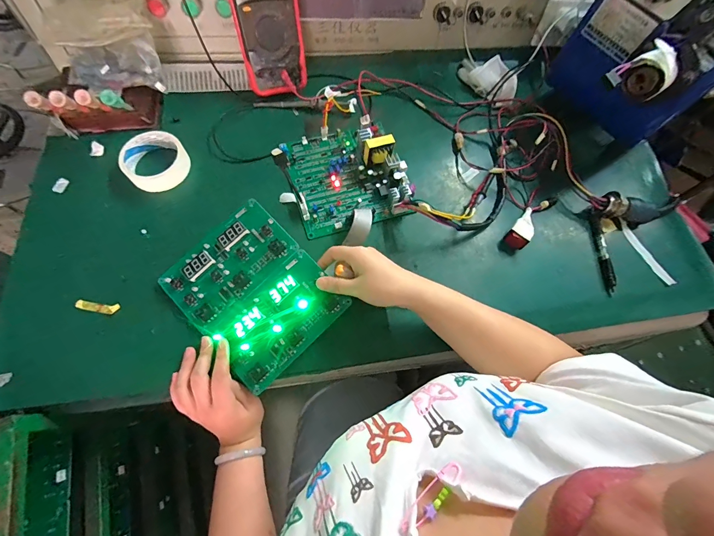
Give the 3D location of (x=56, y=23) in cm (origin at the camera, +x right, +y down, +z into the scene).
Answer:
(-42.6, -34.6, 46.7)

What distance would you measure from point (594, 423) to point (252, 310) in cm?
35.8

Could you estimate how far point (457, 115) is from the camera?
56.9cm

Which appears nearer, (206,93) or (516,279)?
(516,279)

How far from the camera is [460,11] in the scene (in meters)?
0.55

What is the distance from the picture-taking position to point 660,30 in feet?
1.34

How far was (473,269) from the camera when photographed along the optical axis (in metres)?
0.50

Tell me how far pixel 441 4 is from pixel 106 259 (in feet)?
2.13

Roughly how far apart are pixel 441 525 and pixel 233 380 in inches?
11.17

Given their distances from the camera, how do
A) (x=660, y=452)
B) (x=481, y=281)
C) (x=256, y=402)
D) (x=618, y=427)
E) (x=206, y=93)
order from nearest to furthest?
(x=660, y=452) → (x=618, y=427) → (x=256, y=402) → (x=481, y=281) → (x=206, y=93)

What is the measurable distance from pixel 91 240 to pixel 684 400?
0.66 meters

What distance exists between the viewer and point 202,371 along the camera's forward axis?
0.40 meters

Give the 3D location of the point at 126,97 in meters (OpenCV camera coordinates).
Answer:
(-0.369, -0.273, 0.526)

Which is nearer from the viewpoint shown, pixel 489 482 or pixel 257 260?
pixel 489 482

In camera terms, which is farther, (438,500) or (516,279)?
(516,279)

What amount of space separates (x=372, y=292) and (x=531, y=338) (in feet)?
0.65

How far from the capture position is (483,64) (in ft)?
1.97

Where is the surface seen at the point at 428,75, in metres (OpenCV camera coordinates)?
(0.134, -0.359, 0.613)

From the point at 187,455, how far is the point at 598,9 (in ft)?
3.53

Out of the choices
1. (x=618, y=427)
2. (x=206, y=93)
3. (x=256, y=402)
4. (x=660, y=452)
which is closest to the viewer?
(x=660, y=452)

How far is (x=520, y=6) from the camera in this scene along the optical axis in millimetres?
549

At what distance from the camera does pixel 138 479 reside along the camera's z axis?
577 mm

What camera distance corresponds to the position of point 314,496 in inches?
11.12
